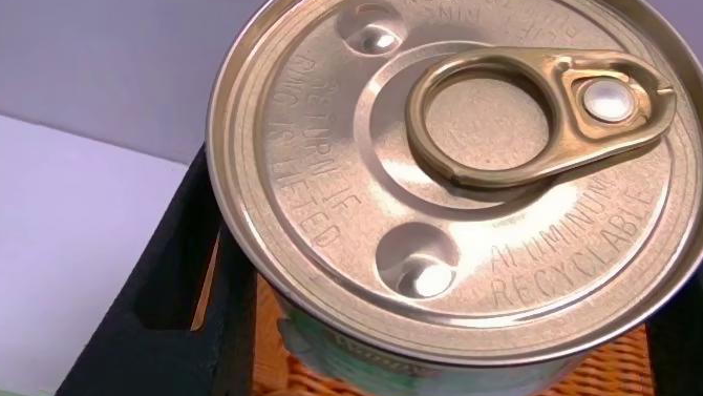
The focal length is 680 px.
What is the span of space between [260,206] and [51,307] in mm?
259

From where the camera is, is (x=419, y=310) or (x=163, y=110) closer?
(x=419, y=310)

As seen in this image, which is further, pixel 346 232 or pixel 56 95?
pixel 56 95

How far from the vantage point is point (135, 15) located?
34.4 cm

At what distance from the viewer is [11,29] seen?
1.178ft

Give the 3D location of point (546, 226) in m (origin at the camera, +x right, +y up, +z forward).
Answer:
(0.025, -0.004, 0.087)

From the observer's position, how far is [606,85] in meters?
0.093

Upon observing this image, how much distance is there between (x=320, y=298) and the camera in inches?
3.32

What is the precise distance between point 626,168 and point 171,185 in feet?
1.087

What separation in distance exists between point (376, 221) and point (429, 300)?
0.041 ft

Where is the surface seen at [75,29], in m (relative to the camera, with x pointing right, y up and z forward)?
(-0.143, 0.088, 0.354)

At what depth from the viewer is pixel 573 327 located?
0.267 feet

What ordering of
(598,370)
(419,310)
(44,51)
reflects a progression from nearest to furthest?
1. (419,310)
2. (598,370)
3. (44,51)

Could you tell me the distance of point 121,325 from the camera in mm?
85

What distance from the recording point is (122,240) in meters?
0.353

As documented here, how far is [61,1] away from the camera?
0.345 metres

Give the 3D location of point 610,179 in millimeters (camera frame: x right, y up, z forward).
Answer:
(35, 3, 90)

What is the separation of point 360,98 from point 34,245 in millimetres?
289

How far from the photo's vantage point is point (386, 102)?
0.096m

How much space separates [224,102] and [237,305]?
0.028 meters

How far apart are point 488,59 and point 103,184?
32.2 cm

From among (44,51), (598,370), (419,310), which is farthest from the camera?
(44,51)
